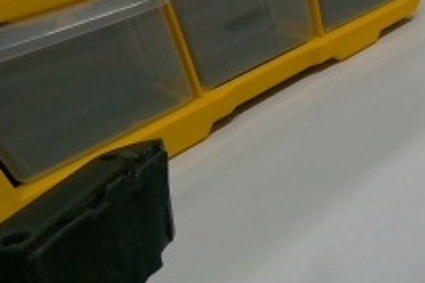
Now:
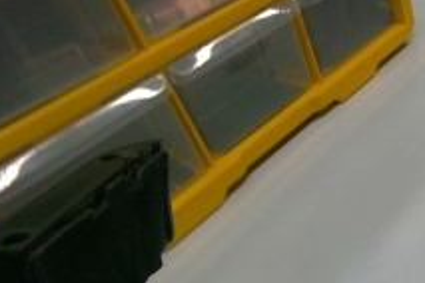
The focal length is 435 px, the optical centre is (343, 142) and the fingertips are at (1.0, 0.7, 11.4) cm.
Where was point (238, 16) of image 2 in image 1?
out of view
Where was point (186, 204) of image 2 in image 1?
[169, 126]
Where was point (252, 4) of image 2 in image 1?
out of view
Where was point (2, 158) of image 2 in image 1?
out of view
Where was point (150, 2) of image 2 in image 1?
out of view
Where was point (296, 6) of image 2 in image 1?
out of view
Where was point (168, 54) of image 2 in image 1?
out of view
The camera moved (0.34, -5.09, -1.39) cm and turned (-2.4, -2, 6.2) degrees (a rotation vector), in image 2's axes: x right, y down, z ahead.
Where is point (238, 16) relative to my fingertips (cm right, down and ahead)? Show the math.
In image 1: out of view, so can't triangulate
Depth by eye ~ 30.2 cm
Right of the camera = (x - centre x) * depth / focal length = (238 - 343) * 30.2 / 435 = -7.3 cm
Down from the camera = (y - centre y) * depth / focal length = (16 - 142) * 30.2 / 435 = -8.7 cm
From the fingertips = (right, down, depth) - fingertips = (-7.3, -8.7, 30.2) - (1.0, 0.7, 11.4) = (-8.3, -9.4, 18.8) cm
Between the fingers? no
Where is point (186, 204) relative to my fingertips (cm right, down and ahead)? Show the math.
In image 1: (169, 126)
Lens distortion: small
Without the rotation = (169, 126) rotated by (2.4, 2, -6.2) degrees = (184, 126)
Disparity in y = 126 - 204 = -78 px
Pixels from centre = 126 - 142 = -16 px
Depth = (focal length * move down - pixels from centre * move ahead) / disparity = (435 * (-5.09) - (-16) * (-1.39)) / (-78) = (-2214.15 - 22.24) / (-78) = -2236.39 / (-78) = 28.7 cm
Right of the camera = (x - centre x) * depth / focal length = (186 - 343) * 28.7 / 435 = -10.4 cm
Down from the camera = (y - centre y) * depth / focal length = (204 - 142) * 28.7 / 435 = 4.1 cm
From the fingertips = (right, down, depth) - fingertips = (-10.4, 4.1, 28.7) - (1.0, 0.7, 11.4) = (-11.4, 3.4, 17.3) cm
Between the fingers? no
